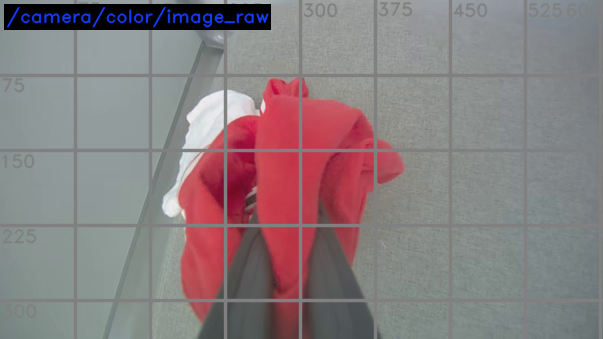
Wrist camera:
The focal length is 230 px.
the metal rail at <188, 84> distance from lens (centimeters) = 59.8
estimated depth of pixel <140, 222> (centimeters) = 53.0
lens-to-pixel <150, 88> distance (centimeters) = 48.3
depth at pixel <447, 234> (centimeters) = 21.2
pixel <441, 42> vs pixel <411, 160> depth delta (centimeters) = 3.9
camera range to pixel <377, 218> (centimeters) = 22.3
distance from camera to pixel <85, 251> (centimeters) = 41.2
